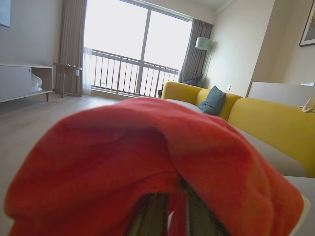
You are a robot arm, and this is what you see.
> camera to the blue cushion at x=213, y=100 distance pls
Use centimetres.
191.4
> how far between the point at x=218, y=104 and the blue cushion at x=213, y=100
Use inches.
3.9
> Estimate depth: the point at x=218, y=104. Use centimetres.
183.6
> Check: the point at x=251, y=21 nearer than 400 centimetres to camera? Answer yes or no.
Yes
